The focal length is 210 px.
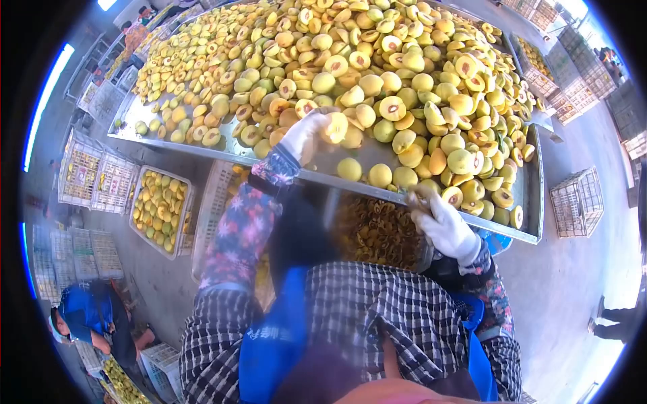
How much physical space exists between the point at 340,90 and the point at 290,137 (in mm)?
289

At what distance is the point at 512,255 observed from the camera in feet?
2.588

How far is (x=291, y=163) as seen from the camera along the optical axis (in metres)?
0.325

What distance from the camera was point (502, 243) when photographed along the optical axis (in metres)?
0.563

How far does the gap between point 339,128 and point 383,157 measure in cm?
17.8

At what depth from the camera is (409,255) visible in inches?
26.73

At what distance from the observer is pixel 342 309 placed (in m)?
0.235

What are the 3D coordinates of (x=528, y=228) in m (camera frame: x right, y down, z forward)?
(0.557, 0.067, 0.425)

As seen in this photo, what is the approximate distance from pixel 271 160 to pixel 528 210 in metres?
0.707

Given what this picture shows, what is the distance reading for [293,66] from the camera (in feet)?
1.784

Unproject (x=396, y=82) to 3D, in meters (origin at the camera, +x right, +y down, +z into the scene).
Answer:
(0.140, -0.313, 0.442)

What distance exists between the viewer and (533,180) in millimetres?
450

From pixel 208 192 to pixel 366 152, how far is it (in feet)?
2.063

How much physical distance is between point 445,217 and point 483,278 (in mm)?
140

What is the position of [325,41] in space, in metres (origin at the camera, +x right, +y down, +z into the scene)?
(-0.047, -0.495, 0.474)

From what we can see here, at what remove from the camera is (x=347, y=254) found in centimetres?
68.3

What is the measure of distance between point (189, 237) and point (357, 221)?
30.86 inches

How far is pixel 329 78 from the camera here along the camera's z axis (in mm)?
468
